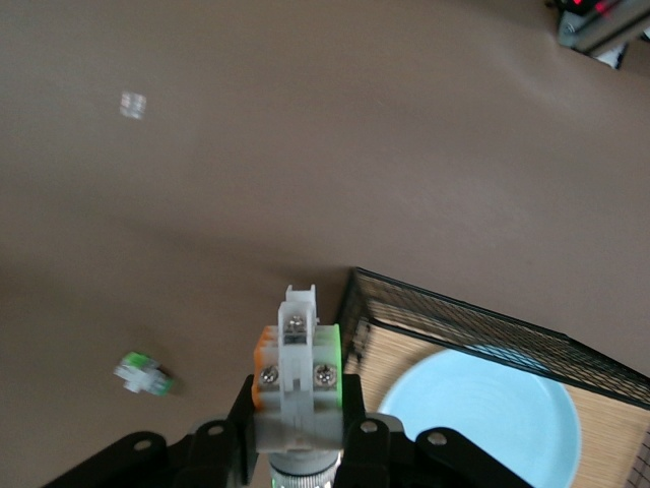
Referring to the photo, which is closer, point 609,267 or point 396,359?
point 396,359

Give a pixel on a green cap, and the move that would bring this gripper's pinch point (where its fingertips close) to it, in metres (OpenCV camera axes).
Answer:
(142, 373), offset (-0.222, 0.094, 0.325)

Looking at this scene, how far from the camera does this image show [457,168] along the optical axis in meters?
0.489

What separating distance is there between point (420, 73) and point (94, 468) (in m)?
0.495

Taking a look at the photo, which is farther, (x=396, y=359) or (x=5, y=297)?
(x=5, y=297)

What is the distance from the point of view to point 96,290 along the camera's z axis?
515 mm

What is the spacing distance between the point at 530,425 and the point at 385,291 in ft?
0.637

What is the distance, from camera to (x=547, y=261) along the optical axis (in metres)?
0.501

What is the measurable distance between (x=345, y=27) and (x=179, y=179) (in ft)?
0.909

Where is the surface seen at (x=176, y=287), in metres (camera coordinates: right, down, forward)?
(-0.199, 0.051, 0.513)

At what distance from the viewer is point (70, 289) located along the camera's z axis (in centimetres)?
51.6

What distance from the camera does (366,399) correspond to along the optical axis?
1.174 ft

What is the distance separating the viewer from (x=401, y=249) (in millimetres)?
502

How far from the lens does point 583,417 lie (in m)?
0.359

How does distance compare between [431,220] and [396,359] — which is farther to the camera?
[431,220]

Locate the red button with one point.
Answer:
(603,6)

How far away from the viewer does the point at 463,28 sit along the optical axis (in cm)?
47.0

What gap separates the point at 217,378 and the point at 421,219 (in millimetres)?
341

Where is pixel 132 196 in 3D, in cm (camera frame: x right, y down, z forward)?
(-25.0, -6.6, 50.1)
